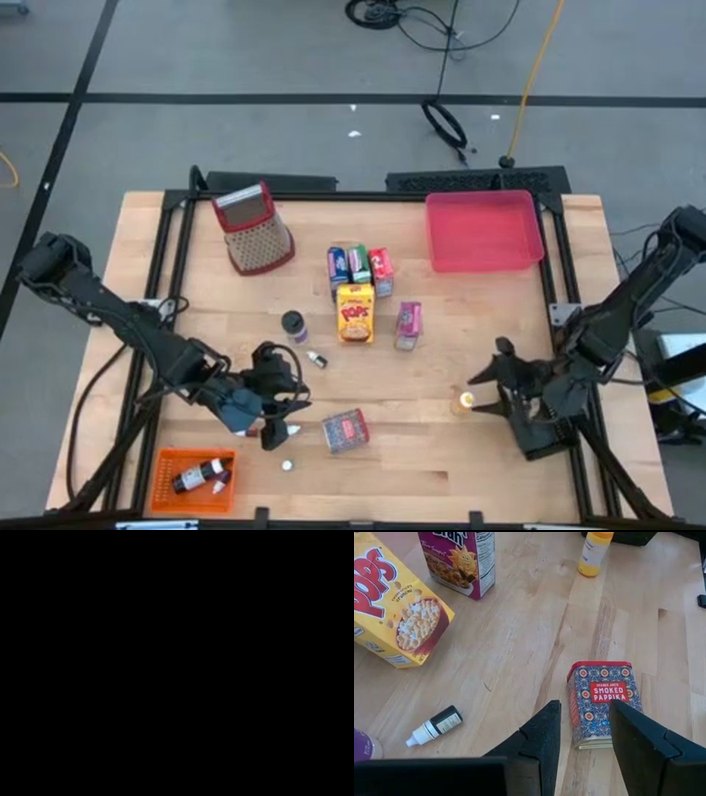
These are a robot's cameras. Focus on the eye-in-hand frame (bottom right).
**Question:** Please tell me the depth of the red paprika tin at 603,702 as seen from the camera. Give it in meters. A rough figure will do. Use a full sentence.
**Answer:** The distance from the camera to the red paprika tin at 603,702 is 0.23 meters.

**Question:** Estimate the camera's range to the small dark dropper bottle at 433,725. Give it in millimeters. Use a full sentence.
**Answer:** The camera sees the small dark dropper bottle at 433,725 at a depth of 212 millimeters.

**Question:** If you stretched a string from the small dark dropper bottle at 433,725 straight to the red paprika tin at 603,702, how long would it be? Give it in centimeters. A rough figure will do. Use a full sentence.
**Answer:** The Euclidean distance from the small dark dropper bottle at 433,725 to the red paprika tin at 603,702 measures 16 centimeters.

